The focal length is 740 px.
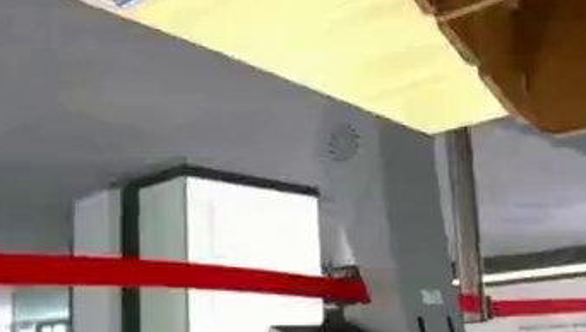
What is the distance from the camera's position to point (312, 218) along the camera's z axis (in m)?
4.284

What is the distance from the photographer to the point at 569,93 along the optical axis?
245 mm

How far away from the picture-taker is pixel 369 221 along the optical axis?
1.542 meters

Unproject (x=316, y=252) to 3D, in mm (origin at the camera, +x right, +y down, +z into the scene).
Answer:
(137, 504, 4264)

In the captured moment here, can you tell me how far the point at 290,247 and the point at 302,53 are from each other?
3.615m

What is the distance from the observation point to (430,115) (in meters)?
0.671

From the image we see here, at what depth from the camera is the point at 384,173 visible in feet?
5.053

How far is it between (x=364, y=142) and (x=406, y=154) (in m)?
0.101

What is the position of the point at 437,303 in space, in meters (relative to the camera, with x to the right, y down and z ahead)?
(0.299, 0.285, 1.501)

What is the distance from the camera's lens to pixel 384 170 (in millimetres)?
1543

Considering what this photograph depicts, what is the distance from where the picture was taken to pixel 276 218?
4.064m

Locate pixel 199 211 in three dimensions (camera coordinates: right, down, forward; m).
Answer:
(-0.458, 0.229, 3.685)

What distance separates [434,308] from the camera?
4.884 feet

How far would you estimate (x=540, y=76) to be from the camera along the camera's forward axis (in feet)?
0.832

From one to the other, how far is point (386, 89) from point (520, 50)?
0.344 meters

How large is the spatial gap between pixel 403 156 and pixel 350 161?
115 millimetres
